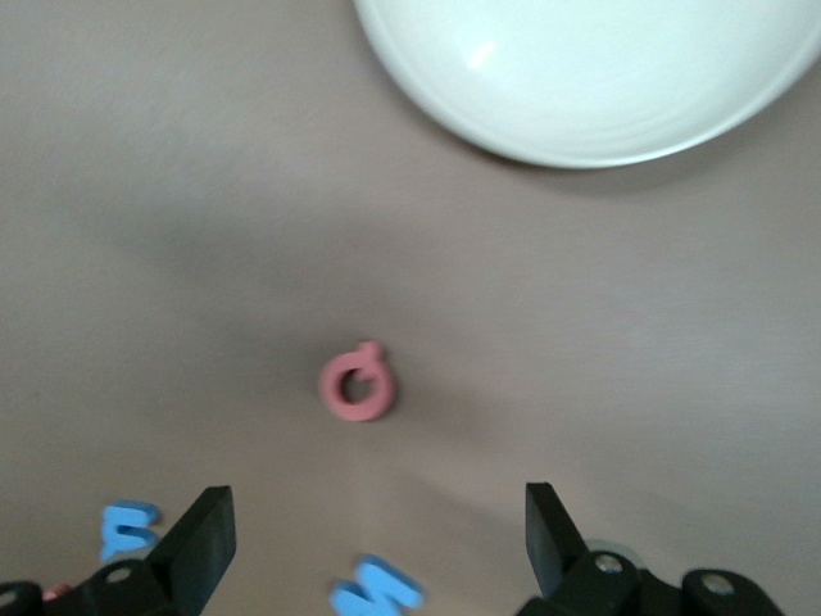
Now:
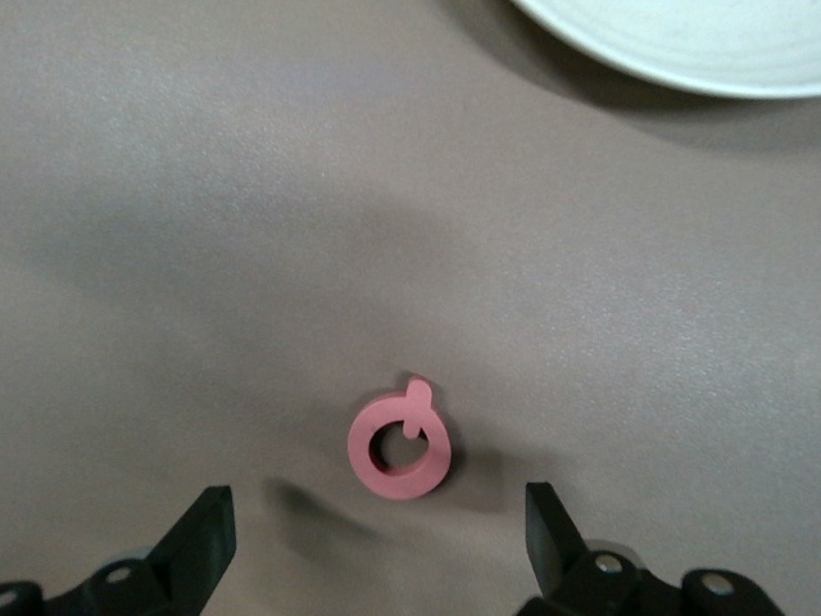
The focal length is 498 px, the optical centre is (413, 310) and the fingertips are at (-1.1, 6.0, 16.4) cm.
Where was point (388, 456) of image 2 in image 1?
[348, 391]
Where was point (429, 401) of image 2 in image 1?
[380, 357]
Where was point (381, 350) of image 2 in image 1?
[361, 315]
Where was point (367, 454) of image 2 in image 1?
[331, 389]
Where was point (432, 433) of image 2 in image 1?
[381, 377]
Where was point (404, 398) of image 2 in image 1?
[362, 353]
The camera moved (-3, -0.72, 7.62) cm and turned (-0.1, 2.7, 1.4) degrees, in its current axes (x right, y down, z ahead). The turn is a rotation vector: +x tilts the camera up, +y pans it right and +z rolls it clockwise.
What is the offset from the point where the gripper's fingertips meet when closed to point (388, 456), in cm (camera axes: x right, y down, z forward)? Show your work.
Same point in image 1: (348, 391)
Lens distortion: small
With the camera's turn undone = (348, 391) rotated by (0.1, -2.7, -1.4) degrees = (326, 393)
Disparity in y = 393 - 456 = -63 px
Pixels from centre = 393 - 310 = 83 px
Depth = (focal length * move down - pixels from centre * move ahead) / disparity = (498 * (-0.72) - 83 * 7.62) / (-63) = (-358.56 - 632.46) / (-63) = -991.02 / (-63) = 15.7 cm
Right of the camera = (x - centre x) * depth / focal length = (388 - 413) * 15.7 / 498 = -0.8 cm
Down from the camera = (y - centre y) * depth / focal length = (456 - 310) * 15.7 / 498 = 4.6 cm
Offset = (right, down, depth) - fingertips = (-0.8, 4.6, 15.7) - (-1.1, 6.0, 16.4) = (0.3, -1.4, -0.7) cm
Between the fingers? maybe
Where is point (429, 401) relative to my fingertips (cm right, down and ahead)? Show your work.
Same point in image 1: (380, 357)
Lens distortion: small
With the camera's turn undone = (380, 357) rotated by (0.1, -2.7, -1.4) degrees = (358, 357)
Disparity in x = 358 - 429 = -71 px
Pixels from centre = 358 - 413 = -55 px
Depth = (focal length * move right - pixels from centre * move ahead) / disparity = (498 * (-3) - (-55) * 7.62) / (-71) = (-1494 - (-419.1)) / (-71) = -1074.9 / (-71) = 15.1 cm
Right of the camera = (x - centre x) * depth / focal length = (429 - 413) * 15.1 / 498 = 0.5 cm
Down from the camera = (y - centre y) * depth / focal length = (401 - 310) * 15.1 / 498 = 2.8 cm
Offset = (right, down, depth) - fingertips = (0.5, 2.8, 15.1) - (-1.1, 6.0, 16.4) = (1.6, -3.2, -1.3) cm
Between the fingers? no
